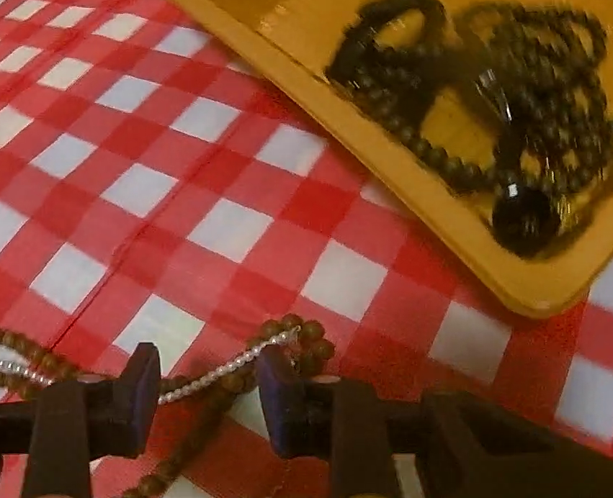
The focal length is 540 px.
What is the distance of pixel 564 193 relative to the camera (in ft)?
0.683

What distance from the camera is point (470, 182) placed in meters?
0.209

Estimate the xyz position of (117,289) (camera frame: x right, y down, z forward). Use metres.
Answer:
(-0.079, 0.018, 0.216)

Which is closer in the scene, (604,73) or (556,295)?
(556,295)

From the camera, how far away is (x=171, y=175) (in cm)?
24.9

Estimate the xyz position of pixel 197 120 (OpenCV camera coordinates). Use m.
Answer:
(-0.056, -0.067, 0.271)

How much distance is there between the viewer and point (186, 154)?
0.257 metres

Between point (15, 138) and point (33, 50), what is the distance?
0.311 ft

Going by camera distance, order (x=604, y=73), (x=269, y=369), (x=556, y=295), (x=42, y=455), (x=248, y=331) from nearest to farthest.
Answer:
(x=42, y=455), (x=269, y=369), (x=556, y=295), (x=248, y=331), (x=604, y=73)

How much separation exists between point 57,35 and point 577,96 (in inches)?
12.98

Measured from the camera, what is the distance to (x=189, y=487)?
17.0cm

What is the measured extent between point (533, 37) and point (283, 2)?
161mm

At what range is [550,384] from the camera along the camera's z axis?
0.604ft

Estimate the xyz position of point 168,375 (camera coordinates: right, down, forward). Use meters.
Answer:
(-0.051, 0.048, 0.195)

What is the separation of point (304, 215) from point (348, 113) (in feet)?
0.178

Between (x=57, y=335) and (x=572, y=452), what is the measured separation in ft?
0.640

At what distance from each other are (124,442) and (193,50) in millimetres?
269

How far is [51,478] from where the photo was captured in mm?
63

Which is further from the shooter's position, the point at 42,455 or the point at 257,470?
the point at 257,470

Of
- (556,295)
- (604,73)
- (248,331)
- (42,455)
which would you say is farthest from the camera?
(604,73)

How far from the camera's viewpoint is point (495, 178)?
0.209 meters

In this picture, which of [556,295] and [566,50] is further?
[566,50]

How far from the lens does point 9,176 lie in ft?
0.833
